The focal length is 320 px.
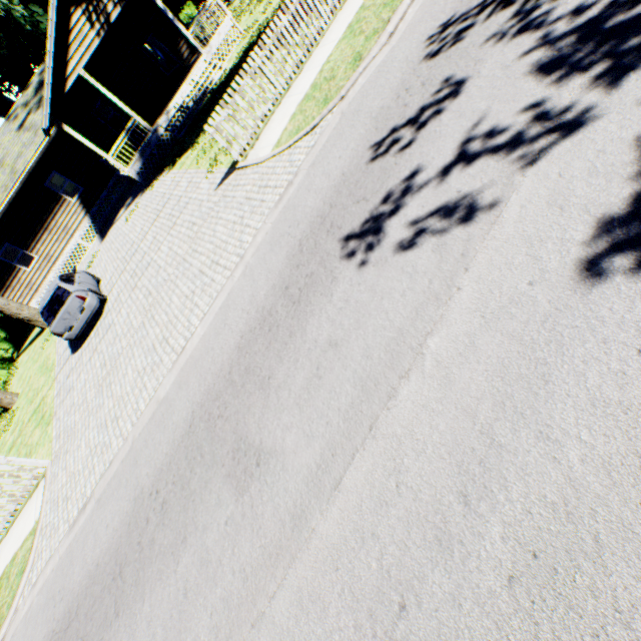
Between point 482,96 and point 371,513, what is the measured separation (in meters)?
5.32

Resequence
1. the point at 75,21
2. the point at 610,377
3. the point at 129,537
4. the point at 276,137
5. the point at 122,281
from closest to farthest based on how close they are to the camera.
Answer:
the point at 610,377 → the point at 129,537 → the point at 276,137 → the point at 122,281 → the point at 75,21

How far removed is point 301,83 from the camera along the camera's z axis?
342 inches

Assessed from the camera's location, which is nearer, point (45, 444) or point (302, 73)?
point (302, 73)

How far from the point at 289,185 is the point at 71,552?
8.52m

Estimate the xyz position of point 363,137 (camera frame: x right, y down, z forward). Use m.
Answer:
(0.77, -3.31, 5.80)

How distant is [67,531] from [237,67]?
18753 millimetres

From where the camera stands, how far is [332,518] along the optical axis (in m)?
3.26

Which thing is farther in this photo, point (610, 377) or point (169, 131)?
point (169, 131)

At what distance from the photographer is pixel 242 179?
8.70 m

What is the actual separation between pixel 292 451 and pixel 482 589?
2216 mm

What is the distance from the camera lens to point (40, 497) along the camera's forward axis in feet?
27.1

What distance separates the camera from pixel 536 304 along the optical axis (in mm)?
2875

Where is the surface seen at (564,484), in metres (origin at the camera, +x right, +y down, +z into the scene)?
(1.74, 1.17, 2.29)

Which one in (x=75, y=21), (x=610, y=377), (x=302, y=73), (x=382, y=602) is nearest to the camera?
(x=610, y=377)

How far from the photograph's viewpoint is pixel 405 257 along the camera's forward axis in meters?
4.04

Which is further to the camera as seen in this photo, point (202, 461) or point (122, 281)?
point (122, 281)

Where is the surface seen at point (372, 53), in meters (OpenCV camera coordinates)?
(1.09, -5.64, 6.78)

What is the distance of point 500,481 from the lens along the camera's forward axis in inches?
99.2

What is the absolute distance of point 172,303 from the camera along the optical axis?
8.12 m

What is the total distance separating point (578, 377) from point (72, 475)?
10000 mm

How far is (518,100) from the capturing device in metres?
3.94

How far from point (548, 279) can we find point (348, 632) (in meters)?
3.55
